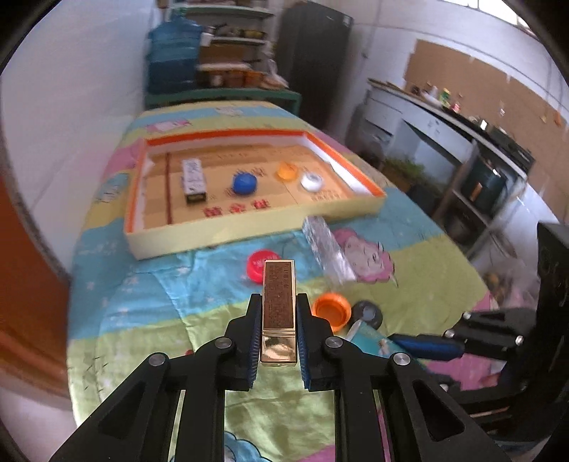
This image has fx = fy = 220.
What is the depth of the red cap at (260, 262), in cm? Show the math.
Actual size ≈ 3.0 cm
Edges: (249, 278), (270, 250)
Size in pixels = √((270 - 249)² + (278 - 250)²) = 35 px
Distance from the camera = focal length × actual size / size in pixels = 220 × 3.0 / 35 = 18.9 cm
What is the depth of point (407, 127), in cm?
114.2
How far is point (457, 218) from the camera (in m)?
1.008
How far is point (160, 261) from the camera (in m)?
0.175
